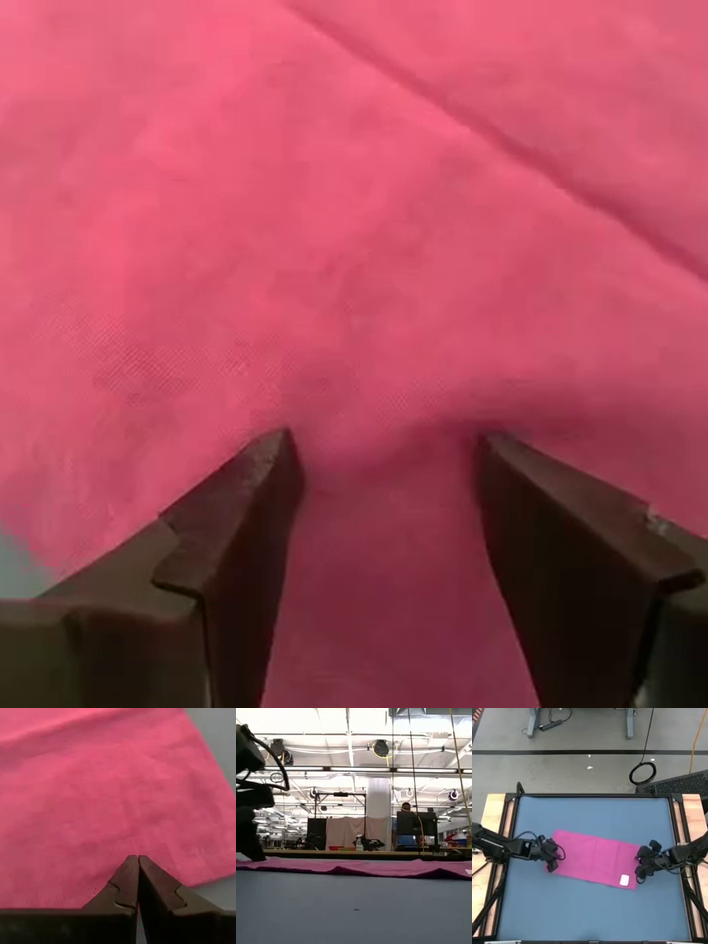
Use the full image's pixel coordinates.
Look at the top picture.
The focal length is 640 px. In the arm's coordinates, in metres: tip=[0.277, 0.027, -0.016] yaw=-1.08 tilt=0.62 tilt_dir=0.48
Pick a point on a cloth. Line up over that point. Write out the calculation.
Cloth: at (382, 492)
Where the gripper would land: (377, 472)
Error right in the image ≈ 0.000 m
Error up in the image ≈ -0.004 m
Image right, in the arm's axes = (cos(yaw), sin(yaw)) = (cos(-1.08), sin(-1.08)) = (0.471, -0.882)
Image up, in the arm's axes = (-sin(yaw), cos(yaw)) = (0.882, 0.471)
Move = error right × image right + error up × image up = 0.000 × (0.471, -0.882) + (-0.004) × (0.882, 0.471) = (-0.004, -0.002) m
Target = tip + move = (0.277, 0.027) + (-0.004, -0.002) = (0.273, 0.025) m
Distance to move = √((-0.004)² + (-0.002)²) = 0.004 m
Lined up to begin with (within 0.02 m)? 0.004 < 0.02, so yes
